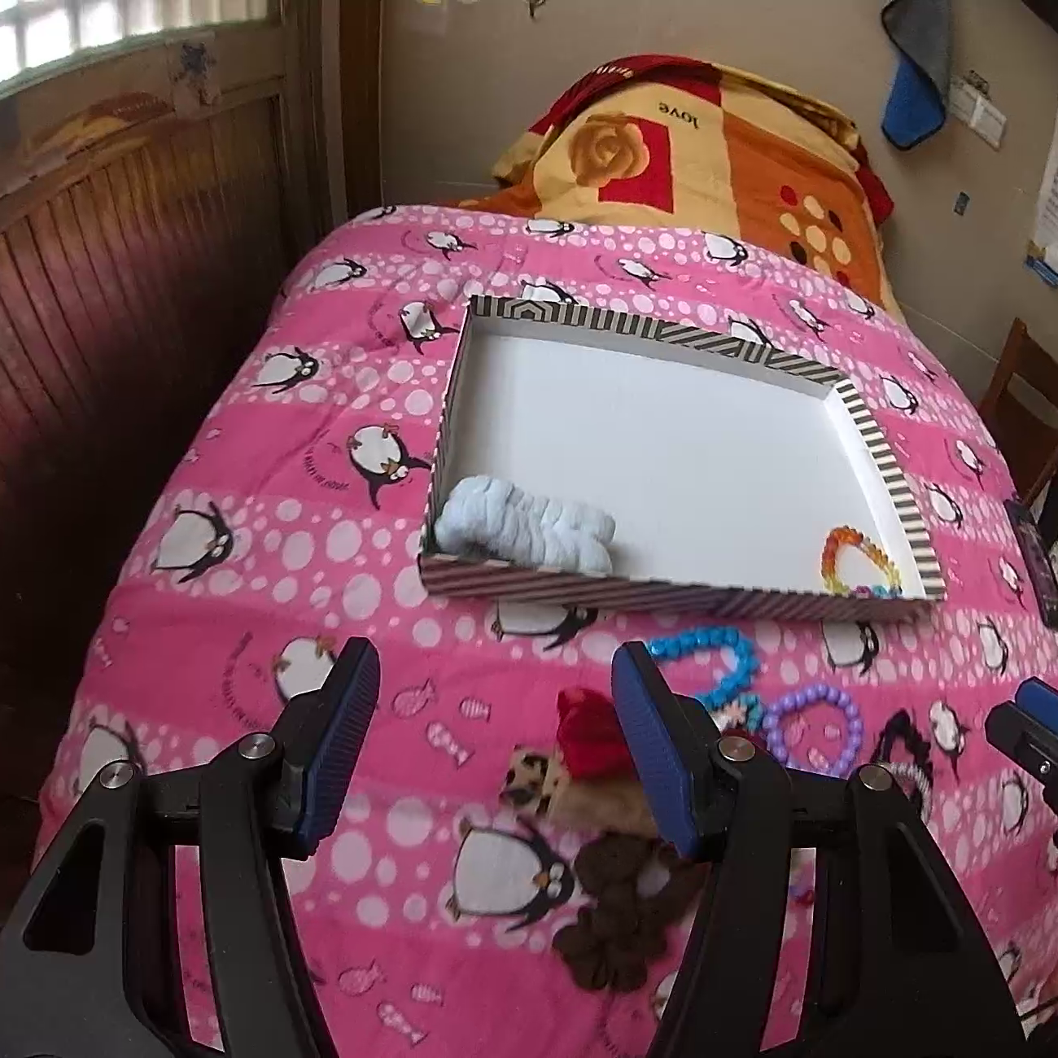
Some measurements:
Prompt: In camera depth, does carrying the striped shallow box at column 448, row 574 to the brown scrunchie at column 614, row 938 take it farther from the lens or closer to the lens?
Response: closer

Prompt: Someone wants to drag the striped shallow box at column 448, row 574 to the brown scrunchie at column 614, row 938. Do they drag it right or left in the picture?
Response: right

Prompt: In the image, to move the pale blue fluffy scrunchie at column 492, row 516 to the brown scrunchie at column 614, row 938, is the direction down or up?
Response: down

